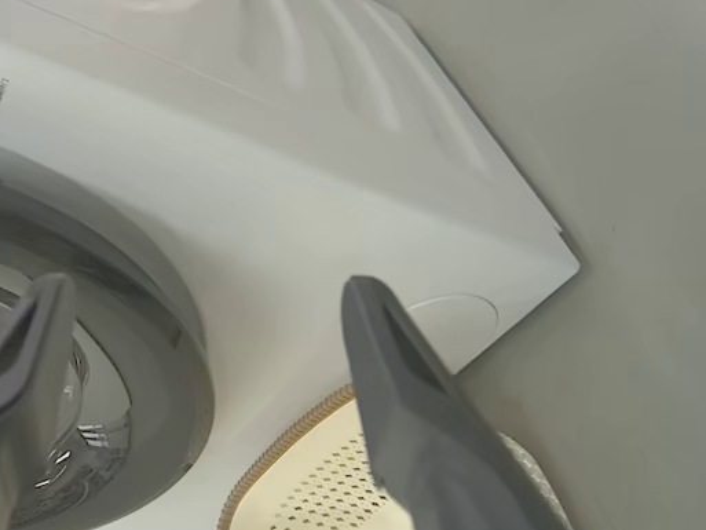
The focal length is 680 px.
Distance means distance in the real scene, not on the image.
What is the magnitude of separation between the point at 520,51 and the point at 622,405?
1.209ft

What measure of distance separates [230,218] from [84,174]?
100 mm

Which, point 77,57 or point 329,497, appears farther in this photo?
point 329,497

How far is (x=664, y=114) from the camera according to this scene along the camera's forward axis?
59.7cm

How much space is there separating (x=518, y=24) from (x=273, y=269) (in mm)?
435

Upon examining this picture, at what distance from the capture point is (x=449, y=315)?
1.876 feet

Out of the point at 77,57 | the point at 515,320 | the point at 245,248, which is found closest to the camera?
the point at 77,57

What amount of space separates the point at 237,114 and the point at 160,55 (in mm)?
62

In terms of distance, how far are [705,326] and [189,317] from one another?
357 mm

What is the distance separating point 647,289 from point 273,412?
0.31m

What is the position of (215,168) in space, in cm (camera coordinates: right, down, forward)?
(-8.3, -5.8, 40.3)

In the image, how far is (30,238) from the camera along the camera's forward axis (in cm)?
34.1

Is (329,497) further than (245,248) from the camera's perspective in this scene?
Yes

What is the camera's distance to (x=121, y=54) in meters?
0.37

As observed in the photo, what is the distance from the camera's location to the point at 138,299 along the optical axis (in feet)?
1.29

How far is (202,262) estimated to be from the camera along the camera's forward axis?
0.46 metres

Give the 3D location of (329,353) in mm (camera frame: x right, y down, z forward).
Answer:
(-20, 73, 566)

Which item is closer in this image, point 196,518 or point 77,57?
point 77,57

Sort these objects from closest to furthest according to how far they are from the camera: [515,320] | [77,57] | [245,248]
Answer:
[77,57] → [245,248] → [515,320]

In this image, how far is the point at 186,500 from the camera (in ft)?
2.27

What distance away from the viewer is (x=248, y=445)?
64.3 centimetres

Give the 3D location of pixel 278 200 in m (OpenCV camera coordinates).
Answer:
(-0.048, -0.041, 0.435)

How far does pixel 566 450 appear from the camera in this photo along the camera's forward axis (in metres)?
0.58
